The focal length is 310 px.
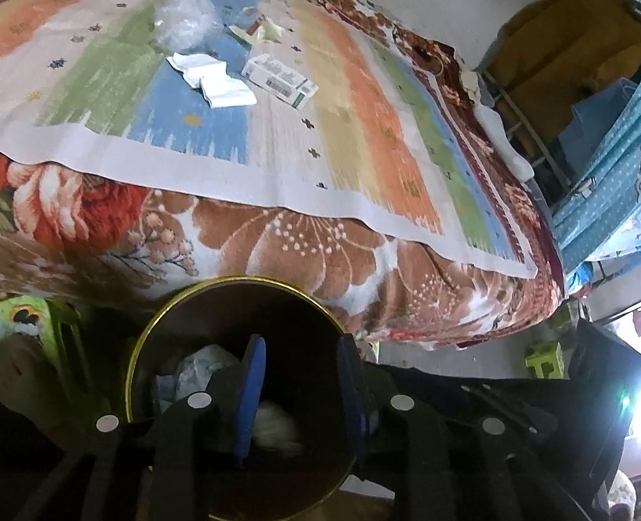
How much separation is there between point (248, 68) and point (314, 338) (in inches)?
14.00

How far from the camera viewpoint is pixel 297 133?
0.348 m

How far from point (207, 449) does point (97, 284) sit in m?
0.262

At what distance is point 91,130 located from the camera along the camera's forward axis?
0.636 feet

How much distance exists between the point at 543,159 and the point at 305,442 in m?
1.255

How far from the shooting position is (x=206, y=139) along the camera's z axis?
267mm

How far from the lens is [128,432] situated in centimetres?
5.9

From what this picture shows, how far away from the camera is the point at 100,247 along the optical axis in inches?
7.99

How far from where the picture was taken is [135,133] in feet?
0.731

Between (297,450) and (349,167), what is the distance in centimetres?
36.6

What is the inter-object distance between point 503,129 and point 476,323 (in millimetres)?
969

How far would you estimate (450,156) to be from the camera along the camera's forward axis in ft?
2.128

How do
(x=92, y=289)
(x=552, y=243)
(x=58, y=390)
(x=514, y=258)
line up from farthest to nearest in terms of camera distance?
1. (x=552, y=243)
2. (x=514, y=258)
3. (x=58, y=390)
4. (x=92, y=289)

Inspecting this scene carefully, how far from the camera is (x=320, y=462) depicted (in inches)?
11.70

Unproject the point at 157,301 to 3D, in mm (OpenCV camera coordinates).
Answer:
(-166, 41, 282)

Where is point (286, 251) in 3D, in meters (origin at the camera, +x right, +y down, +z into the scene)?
(-0.031, -0.008, 0.285)

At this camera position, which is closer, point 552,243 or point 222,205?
point 222,205

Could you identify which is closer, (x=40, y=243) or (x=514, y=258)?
(x=40, y=243)

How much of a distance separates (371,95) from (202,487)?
25.40 inches

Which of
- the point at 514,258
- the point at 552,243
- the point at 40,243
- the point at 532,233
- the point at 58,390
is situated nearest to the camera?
the point at 40,243

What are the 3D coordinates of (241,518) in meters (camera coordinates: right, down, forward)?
(-0.065, 0.224, 0.191)

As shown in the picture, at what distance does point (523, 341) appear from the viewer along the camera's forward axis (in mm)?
1904
